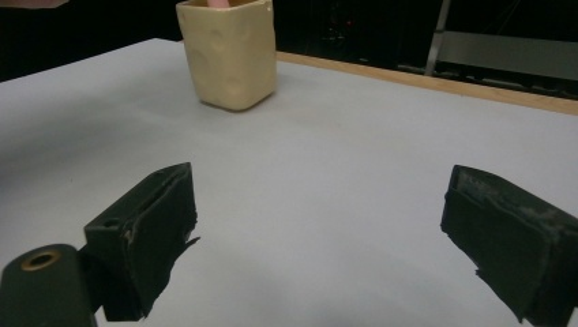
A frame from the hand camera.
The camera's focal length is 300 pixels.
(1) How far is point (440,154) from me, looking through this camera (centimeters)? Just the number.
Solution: 27
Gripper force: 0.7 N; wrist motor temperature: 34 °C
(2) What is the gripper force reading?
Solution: The gripper force reading is 0.7 N.
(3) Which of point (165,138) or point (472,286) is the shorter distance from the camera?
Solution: point (472,286)
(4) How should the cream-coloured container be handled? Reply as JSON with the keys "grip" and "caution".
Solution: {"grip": "hold it gently around its sides", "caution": "keep it upright so that nothing inside falls out"}
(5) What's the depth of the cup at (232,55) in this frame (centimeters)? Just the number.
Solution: 30
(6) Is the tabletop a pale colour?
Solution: Yes, the tabletop is pale.
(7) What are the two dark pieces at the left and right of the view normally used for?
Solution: They are gripper jaws, used for grasping and holding objects.
